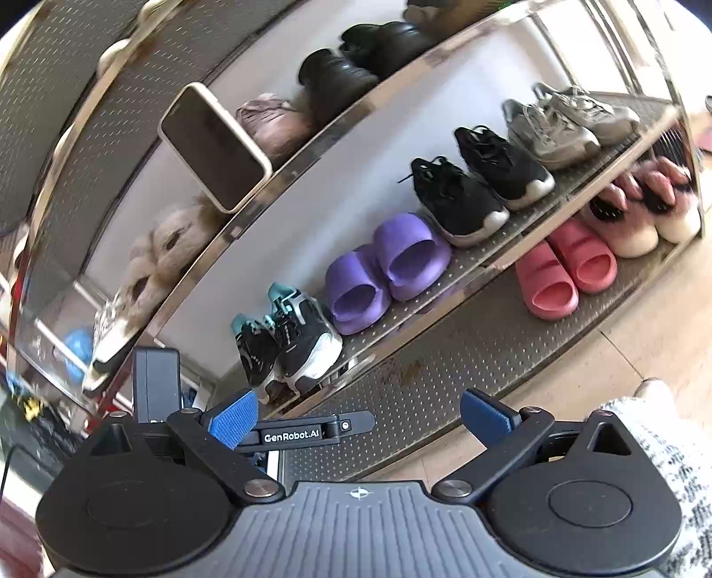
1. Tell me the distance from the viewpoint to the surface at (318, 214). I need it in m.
Around 0.666 m.
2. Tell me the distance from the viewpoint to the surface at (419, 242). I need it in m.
Around 0.491 m.
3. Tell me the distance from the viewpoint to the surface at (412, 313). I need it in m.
Around 0.458 m.
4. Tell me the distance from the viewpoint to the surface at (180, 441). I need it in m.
Around 0.070 m.
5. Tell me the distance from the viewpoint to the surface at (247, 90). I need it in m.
Around 0.510 m.
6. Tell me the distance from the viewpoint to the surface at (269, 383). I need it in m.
Around 0.508 m.
